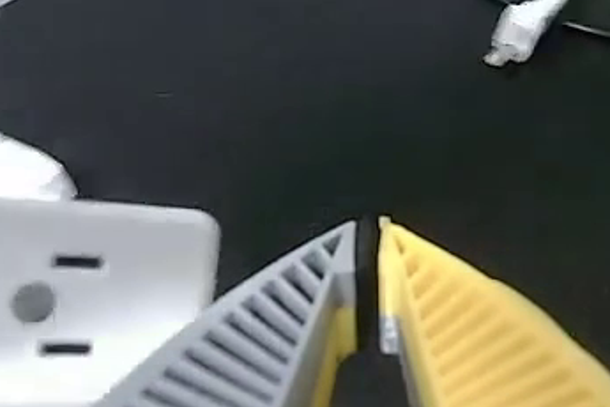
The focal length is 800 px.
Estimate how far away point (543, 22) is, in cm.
34.1
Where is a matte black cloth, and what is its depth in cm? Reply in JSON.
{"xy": [262, 64], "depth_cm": 36.7}
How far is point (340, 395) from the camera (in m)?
0.233
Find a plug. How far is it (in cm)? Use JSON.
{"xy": [520, 25], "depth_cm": 33.4}
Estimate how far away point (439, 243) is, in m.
0.271
